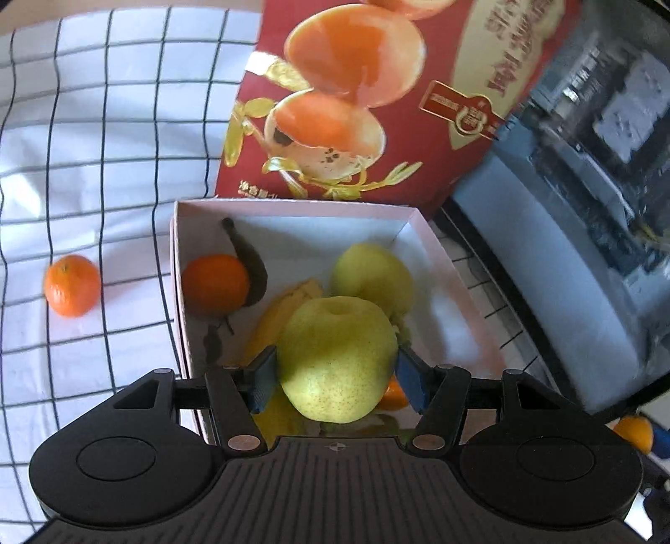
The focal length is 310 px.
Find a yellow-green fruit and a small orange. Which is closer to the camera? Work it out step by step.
Yellow-green fruit: pixel (338, 346), depth ≈ 12.2 cm
Small orange: pixel (73, 278), depth ≈ 14.2 cm
Depths: 12.2 < 14.2
Answer: yellow-green fruit
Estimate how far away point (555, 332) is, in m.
0.274
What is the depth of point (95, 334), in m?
0.159
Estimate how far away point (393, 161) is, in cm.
22.9
